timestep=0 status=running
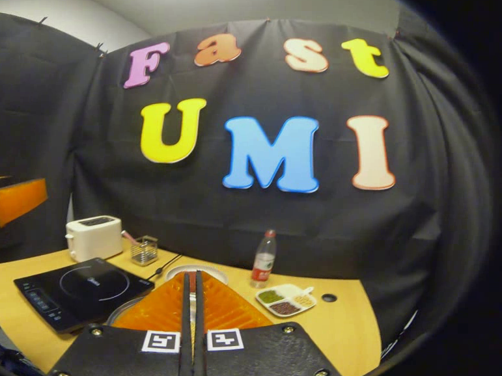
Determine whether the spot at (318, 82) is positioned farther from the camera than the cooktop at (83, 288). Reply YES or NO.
YES

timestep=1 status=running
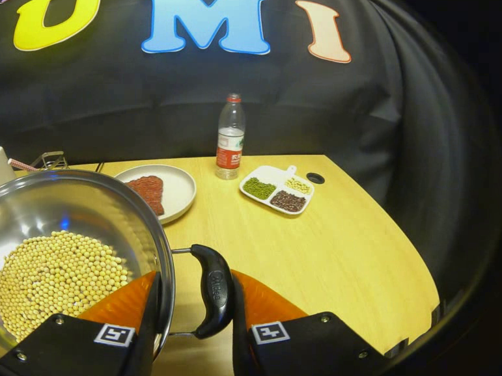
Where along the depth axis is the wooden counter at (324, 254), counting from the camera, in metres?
0.358 meters

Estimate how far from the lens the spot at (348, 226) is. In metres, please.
0.431 meters

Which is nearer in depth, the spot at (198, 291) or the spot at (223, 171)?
the spot at (198, 291)

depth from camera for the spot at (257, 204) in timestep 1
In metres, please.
0.454 meters

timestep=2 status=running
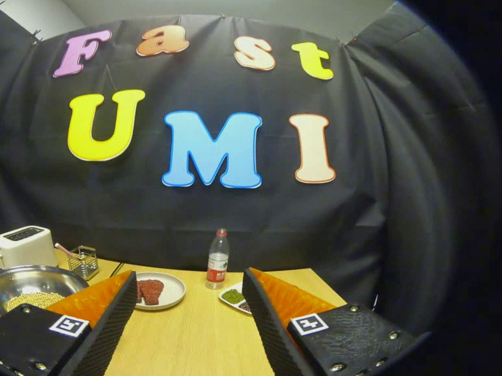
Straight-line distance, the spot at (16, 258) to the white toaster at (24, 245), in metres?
0.054 meters

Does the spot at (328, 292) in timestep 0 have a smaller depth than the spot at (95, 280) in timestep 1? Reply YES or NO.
NO

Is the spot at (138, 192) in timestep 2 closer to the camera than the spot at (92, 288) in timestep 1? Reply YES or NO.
NO

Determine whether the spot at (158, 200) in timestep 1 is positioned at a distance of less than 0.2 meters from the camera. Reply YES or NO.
NO

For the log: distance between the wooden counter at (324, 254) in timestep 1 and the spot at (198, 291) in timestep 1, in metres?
0.233 meters

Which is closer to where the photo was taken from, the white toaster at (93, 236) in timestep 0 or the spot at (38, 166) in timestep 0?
the white toaster at (93, 236) in timestep 0

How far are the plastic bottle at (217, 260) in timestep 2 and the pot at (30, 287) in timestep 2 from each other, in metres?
0.537 meters

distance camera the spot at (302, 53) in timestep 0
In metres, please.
0.724 meters

